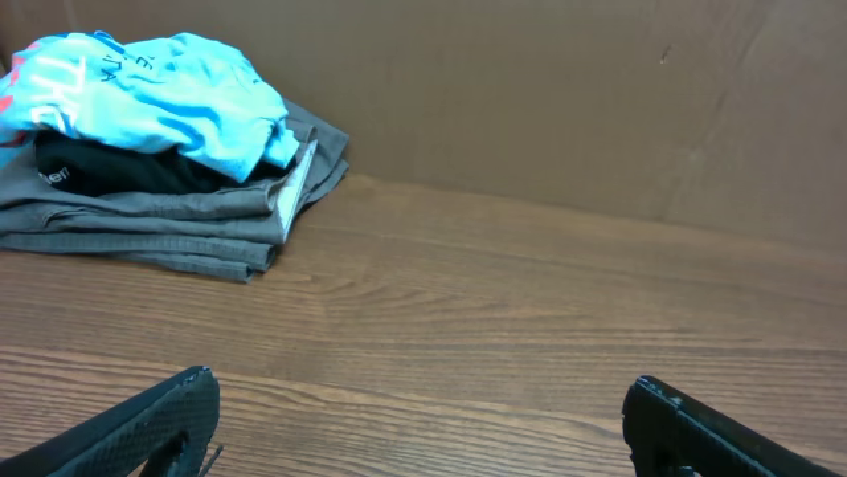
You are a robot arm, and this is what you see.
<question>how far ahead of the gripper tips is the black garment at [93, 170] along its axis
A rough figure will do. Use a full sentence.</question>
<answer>The axial distance from the jaws to the black garment at [93, 170] is 26 centimeters.</answer>
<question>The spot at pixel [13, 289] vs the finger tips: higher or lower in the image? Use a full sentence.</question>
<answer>In the image, the spot at pixel [13, 289] appears higher than the finger tips.</answer>
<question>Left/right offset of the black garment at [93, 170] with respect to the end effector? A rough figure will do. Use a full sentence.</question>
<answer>I need to move sideways to line up with the black garment at [93, 170], and the move is 27 centimeters left.</answer>
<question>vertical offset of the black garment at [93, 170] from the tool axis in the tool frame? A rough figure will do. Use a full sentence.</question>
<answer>The TCP, moving up or down in gripper coordinates to center on the black garment at [93, 170], needs to go 3 centimeters down.</answer>
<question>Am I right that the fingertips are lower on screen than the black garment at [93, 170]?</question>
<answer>Yes.</answer>
